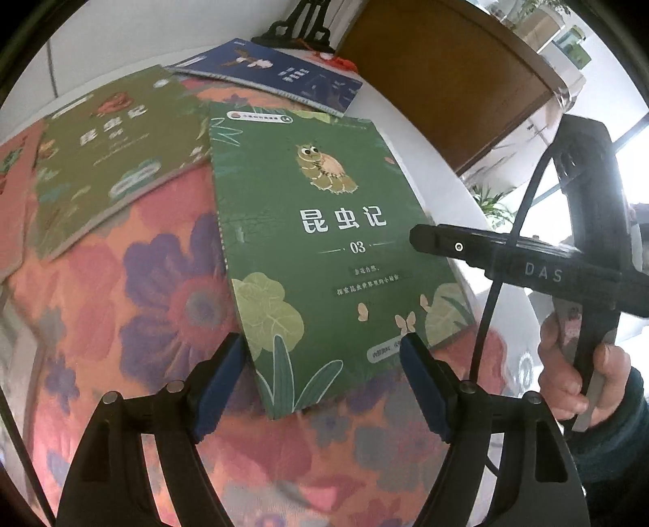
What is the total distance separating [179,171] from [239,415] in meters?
0.15

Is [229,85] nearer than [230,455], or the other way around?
[230,455]

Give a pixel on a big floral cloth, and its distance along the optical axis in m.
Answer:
(154,292), 0.114 m

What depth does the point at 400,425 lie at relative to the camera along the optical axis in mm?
139

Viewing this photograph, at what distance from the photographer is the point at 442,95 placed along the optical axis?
0.29 meters

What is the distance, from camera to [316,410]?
0.12m

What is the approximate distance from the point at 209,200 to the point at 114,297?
84mm

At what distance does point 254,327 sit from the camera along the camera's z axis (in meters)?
0.12

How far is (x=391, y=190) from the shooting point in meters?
0.20

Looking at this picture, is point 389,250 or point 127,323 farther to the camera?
point 389,250

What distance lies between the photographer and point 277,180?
15.5cm

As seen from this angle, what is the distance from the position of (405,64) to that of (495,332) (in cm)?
42.2

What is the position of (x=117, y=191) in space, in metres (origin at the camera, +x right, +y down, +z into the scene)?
(-0.132, -0.051, 0.114)

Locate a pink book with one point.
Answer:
(16, 203)

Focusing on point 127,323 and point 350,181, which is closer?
point 127,323

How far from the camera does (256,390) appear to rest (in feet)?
0.39

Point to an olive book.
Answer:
[118,162]

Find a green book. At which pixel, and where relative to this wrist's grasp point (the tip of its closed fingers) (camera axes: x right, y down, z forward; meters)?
[325,243], offset (0.002, -0.051, 0.022)

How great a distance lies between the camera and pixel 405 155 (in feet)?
0.86

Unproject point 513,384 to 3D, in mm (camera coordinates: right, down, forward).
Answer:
(224, 133, 204)

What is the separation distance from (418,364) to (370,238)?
0.327 feet
